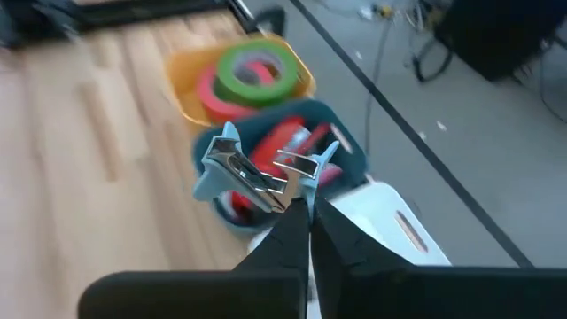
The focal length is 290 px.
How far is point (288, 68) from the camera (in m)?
0.43
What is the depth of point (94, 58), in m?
0.51
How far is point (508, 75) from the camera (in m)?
2.02
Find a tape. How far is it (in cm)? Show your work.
Location: (262, 51)
Opposite edges: (218, 73), (297, 73)
Size in the image = 297 - 218 = 79 px
Physical size ≈ 11.6 cm
Depth = focal length × physical size / size in the image = 290 × 11.6 / 79 = 42.6 cm
